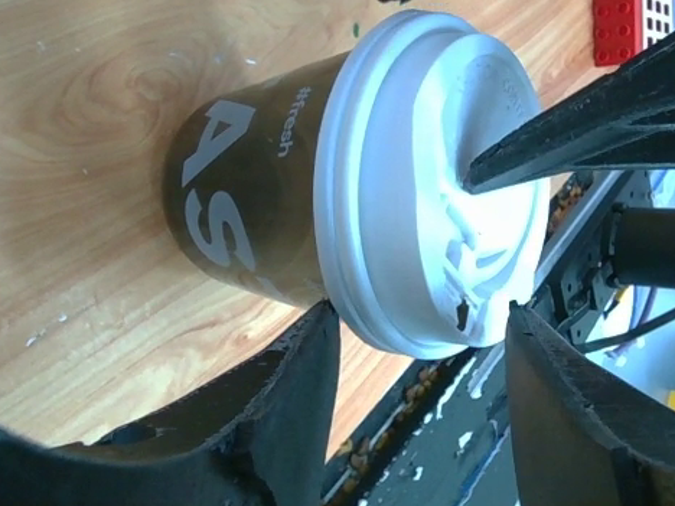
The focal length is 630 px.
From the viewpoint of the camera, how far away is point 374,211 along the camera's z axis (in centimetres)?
13.2

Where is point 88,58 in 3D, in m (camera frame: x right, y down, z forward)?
(-0.071, -0.056, 0.190)

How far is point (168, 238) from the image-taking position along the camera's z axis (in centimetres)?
21.3

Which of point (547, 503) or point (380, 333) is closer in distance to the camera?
point (547, 503)

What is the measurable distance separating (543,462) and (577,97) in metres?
0.075

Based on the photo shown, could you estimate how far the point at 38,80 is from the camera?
0.182 m

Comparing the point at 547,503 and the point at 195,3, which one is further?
the point at 195,3

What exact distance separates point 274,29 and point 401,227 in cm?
13.6

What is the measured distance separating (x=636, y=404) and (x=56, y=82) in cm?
17.1

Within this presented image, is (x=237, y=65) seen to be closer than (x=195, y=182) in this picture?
No

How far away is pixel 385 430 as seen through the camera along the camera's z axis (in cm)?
31.4

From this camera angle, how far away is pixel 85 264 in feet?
0.637

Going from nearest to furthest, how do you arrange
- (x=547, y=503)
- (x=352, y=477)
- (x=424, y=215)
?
(x=547, y=503) < (x=424, y=215) < (x=352, y=477)

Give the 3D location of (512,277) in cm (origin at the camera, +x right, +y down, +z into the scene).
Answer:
(4.9, 0.7, 16.9)

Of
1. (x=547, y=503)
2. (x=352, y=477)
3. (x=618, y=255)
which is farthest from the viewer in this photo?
(x=618, y=255)

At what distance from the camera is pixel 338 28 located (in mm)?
260

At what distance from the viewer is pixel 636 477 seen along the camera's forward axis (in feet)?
0.187

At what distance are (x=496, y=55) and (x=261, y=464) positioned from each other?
0.115 metres

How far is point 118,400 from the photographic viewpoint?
0.204m

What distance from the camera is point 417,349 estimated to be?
0.487 ft

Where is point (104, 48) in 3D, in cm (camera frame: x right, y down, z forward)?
(-6.8, -6.1, 19.4)

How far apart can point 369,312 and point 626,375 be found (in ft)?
1.584

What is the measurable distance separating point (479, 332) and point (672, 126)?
2.61 inches
